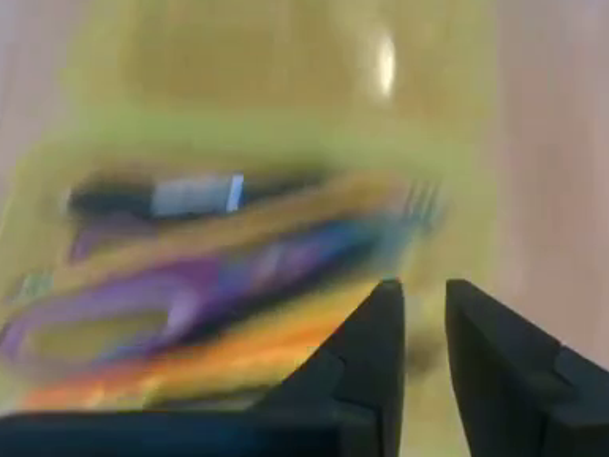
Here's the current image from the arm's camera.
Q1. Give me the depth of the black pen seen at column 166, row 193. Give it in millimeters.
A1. I'd estimate 261 millimeters.

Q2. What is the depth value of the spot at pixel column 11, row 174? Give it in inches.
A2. Close to 10.8 inches.

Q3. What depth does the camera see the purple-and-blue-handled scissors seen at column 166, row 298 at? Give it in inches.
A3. Roughly 9.4 inches from the viewpoint.

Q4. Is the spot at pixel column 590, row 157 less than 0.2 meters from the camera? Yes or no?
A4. no

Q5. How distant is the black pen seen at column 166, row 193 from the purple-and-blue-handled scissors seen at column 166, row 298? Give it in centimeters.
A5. Around 5.3 centimeters, point to point.

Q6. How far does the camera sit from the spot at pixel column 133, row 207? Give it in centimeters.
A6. Roughly 25.9 centimeters from the viewpoint.

